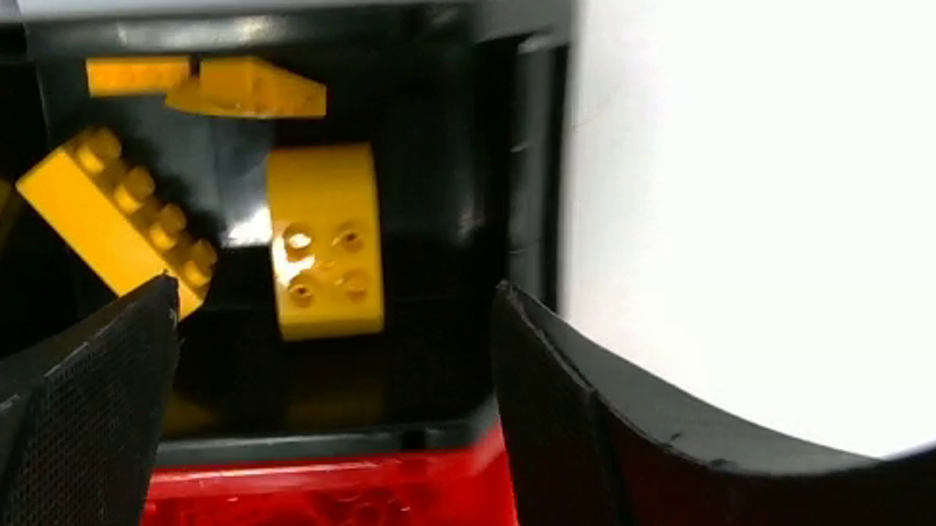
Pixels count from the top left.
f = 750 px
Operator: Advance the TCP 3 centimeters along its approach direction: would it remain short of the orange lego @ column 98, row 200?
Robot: Yep
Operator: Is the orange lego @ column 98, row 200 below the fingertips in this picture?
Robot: Nope.
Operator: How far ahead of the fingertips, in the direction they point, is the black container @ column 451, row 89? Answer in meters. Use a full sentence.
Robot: The along-axis distance from the fingertips to the black container @ column 451, row 89 works out to 0.110 meters.
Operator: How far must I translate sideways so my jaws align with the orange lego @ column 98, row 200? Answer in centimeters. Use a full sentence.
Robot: With respect to the gripper tips, the lateral displacement of the orange lego @ column 98, row 200 is 7.4 centimeters left.
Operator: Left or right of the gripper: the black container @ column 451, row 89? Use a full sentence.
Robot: The side of the gripper that the black container @ column 451, row 89 is on is the right.
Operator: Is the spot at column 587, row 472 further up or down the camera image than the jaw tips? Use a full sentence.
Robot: The spot at column 587, row 472 is further down in the camera image.
